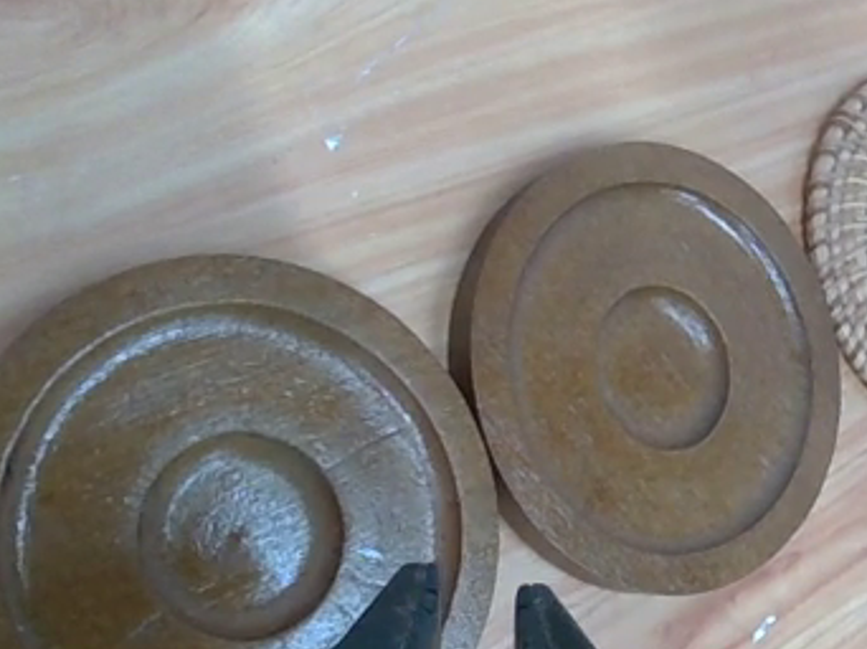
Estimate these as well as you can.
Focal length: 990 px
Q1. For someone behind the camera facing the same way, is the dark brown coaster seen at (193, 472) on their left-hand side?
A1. Yes.

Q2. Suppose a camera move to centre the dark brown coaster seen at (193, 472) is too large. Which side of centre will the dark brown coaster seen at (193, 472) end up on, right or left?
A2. Right.

